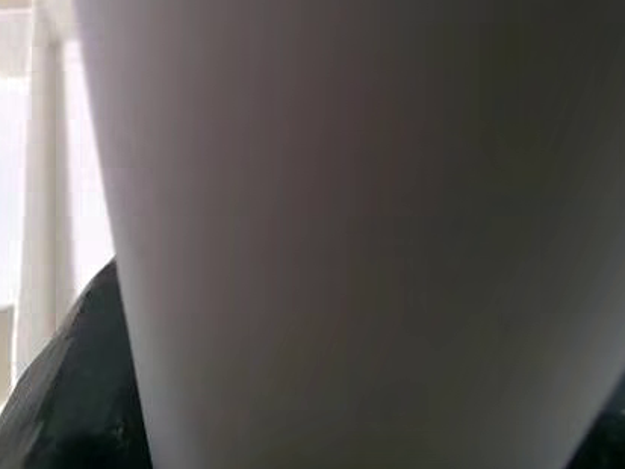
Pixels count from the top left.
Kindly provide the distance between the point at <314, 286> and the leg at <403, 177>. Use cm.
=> 1.2 centimeters.
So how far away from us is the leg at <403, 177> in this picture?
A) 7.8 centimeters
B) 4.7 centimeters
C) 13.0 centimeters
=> B) 4.7 centimeters
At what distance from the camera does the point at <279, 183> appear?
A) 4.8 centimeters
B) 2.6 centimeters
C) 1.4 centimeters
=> A) 4.8 centimeters
